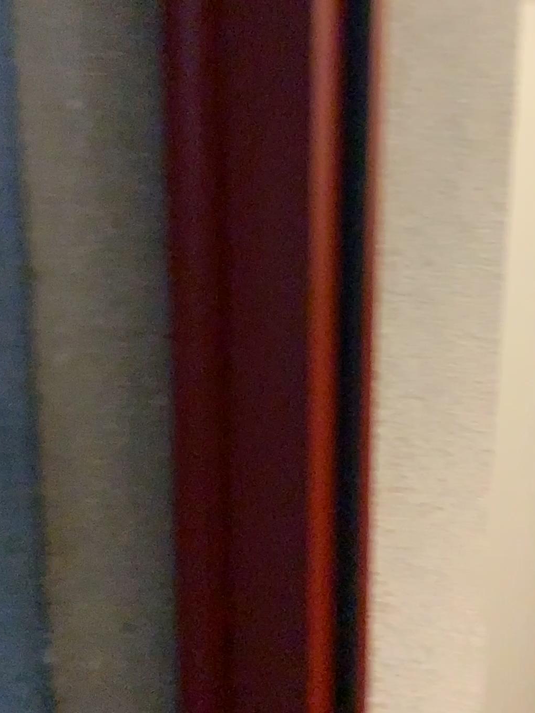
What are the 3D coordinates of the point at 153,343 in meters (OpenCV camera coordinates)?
(-0.07, -0.01, 0.49)

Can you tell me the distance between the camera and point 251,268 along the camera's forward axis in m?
0.49

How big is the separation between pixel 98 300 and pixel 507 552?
4.32 ft

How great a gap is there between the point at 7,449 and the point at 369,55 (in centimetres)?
31

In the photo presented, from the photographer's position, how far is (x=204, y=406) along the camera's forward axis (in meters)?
0.52

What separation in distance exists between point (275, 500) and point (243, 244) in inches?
6.4

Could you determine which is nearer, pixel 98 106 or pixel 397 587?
pixel 98 106

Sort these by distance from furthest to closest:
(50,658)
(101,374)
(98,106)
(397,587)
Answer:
(397,587), (50,658), (101,374), (98,106)

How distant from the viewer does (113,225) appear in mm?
447

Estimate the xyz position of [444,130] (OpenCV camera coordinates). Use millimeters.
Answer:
(141, -180, 662)

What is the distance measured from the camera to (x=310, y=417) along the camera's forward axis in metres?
0.52

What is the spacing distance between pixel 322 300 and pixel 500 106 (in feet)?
1.07

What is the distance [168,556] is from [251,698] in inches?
4.4

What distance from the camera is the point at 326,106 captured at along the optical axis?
0.48m

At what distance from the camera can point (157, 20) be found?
1.48ft

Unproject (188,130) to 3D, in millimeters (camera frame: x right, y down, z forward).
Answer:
(-45, -130, 476)

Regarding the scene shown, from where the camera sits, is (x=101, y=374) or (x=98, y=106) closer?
(x=98, y=106)

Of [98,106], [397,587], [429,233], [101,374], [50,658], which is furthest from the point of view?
[397,587]

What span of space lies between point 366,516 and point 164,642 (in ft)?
0.51

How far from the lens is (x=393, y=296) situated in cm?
61

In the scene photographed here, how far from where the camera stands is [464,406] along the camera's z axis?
0.74m

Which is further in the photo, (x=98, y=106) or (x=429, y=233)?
(x=429, y=233)

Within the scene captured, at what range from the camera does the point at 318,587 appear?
55 centimetres
